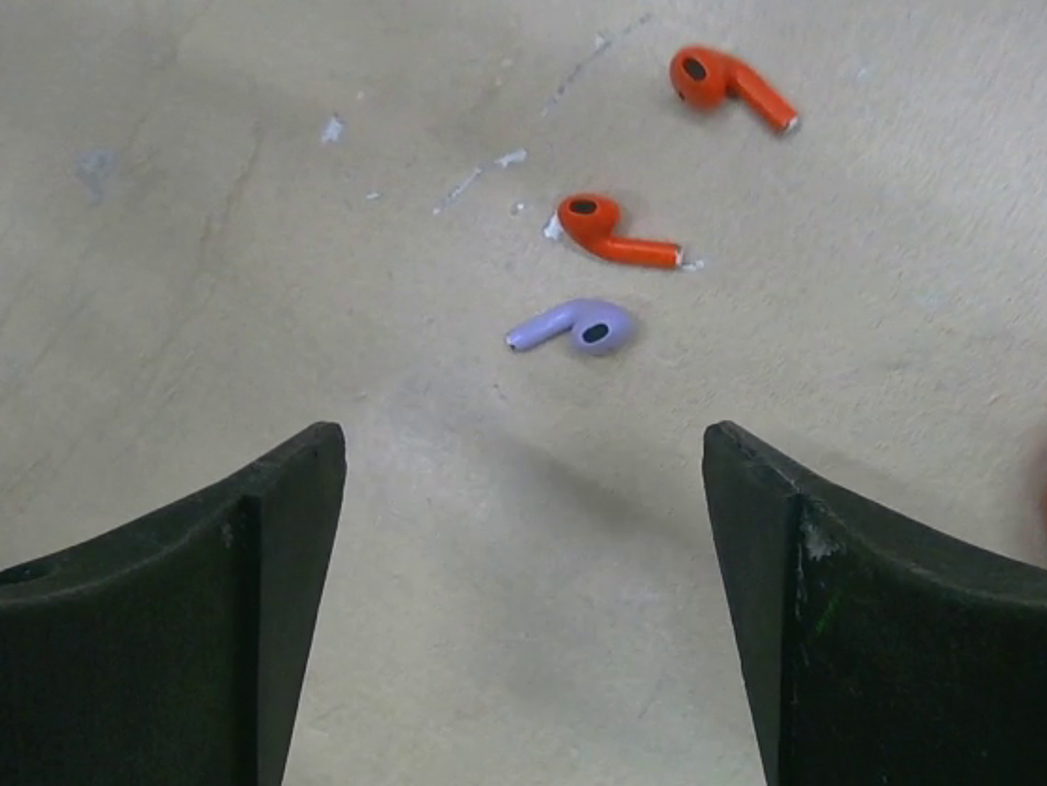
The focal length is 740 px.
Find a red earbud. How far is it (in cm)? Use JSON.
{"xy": [706, 77], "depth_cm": 16.8}
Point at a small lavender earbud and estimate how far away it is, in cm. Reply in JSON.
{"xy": [601, 327], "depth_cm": 19.0}
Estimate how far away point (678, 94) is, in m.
0.184
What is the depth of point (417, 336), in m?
0.206
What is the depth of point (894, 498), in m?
0.176
